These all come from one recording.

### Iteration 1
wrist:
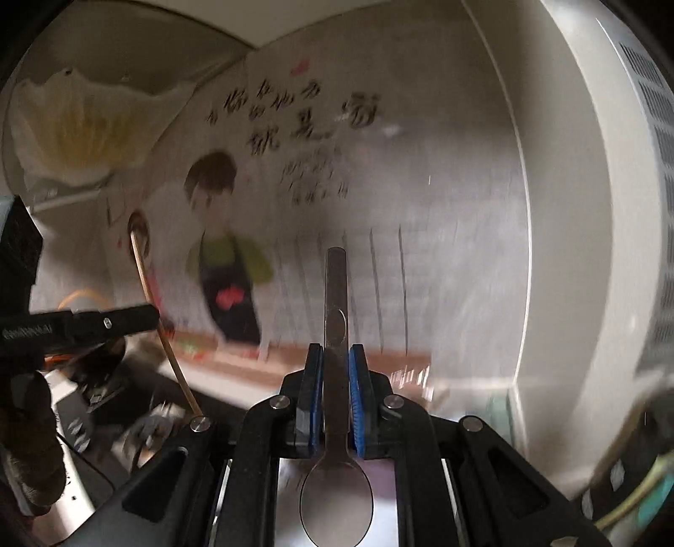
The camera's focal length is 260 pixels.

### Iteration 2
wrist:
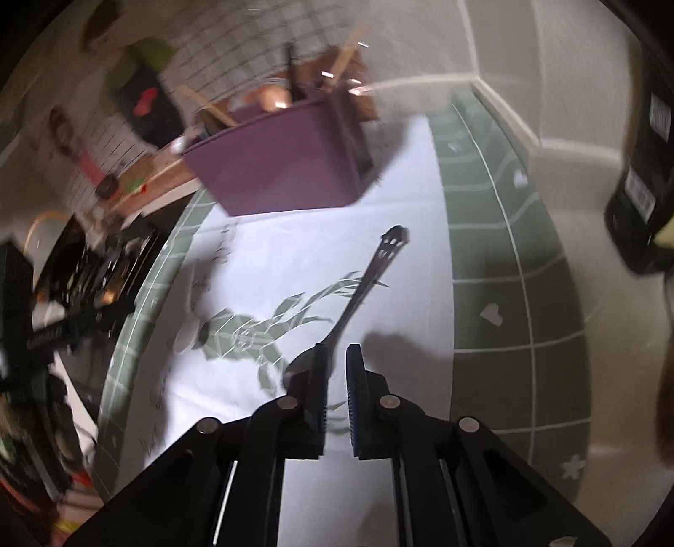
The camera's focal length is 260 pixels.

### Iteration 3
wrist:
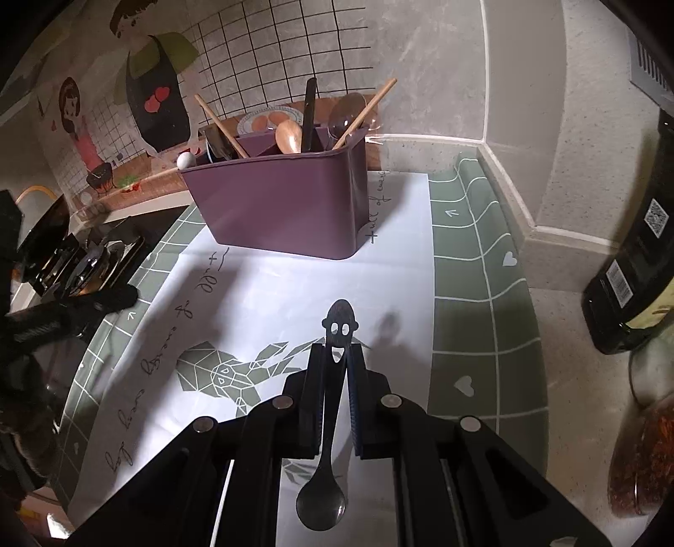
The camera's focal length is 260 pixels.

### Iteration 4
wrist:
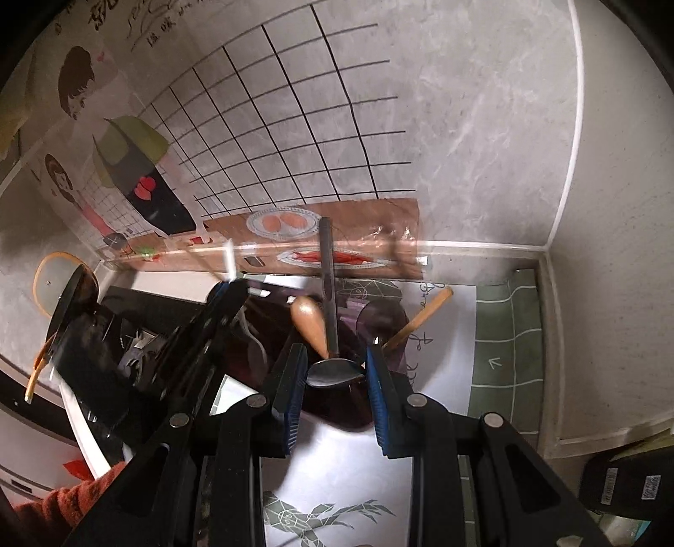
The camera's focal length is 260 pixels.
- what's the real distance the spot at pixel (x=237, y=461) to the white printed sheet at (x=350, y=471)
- 8.7 inches
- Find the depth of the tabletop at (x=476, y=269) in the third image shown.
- 8.1 inches
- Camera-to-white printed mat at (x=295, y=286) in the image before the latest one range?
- 9.1 inches
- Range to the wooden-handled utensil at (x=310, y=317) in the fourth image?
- 8.0 inches
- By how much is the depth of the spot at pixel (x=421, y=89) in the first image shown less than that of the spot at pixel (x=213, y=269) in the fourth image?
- 7.7 inches
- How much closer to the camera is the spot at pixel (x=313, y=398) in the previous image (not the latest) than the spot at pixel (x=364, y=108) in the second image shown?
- 8.5 inches
